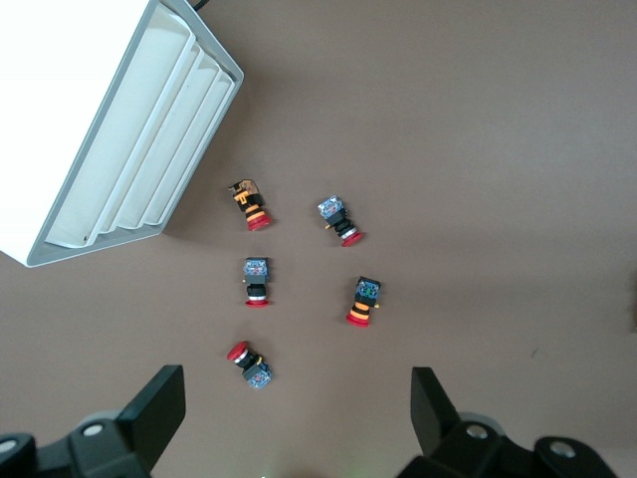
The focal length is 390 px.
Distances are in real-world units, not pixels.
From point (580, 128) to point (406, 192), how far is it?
0.28 m

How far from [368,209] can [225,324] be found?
305 mm

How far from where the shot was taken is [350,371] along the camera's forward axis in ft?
2.15

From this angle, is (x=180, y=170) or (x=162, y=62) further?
(x=180, y=170)

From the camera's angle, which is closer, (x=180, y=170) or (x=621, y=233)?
(x=180, y=170)

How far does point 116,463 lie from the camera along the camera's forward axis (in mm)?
87

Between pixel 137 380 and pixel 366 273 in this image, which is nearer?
pixel 366 273

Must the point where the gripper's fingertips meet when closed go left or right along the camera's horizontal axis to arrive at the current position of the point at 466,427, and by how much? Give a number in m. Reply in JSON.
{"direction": "right", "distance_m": 0.051}

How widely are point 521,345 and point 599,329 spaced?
0.13 m

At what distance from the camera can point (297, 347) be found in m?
0.65

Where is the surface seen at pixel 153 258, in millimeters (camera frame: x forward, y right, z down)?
(635, -277, 25)

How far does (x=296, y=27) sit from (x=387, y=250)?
0.37 m

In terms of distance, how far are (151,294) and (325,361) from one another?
0.31 meters

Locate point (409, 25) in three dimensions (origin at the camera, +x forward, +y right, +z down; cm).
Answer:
(57.3, 13.1, -32.6)

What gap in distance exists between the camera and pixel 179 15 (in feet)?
1.17

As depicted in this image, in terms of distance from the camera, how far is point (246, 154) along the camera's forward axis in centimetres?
60.7

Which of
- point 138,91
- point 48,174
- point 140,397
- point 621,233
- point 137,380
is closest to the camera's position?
point 140,397

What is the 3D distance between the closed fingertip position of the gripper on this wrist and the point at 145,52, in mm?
328

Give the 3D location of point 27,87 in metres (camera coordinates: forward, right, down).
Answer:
(0.322, -0.247, -0.131)

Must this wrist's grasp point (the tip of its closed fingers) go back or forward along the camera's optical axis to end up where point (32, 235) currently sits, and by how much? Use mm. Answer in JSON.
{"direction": "forward", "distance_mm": 174}

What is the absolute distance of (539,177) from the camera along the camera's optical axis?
1.964 ft

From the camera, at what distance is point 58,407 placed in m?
0.68

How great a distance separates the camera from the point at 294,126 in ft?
1.96

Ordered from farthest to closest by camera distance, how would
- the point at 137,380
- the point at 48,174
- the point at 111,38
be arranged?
the point at 137,380 > the point at 48,174 > the point at 111,38

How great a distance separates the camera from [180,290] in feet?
2.11

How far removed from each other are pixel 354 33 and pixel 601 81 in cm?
37.9

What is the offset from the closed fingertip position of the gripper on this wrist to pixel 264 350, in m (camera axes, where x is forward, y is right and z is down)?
(0.489, -0.087, 0.119)
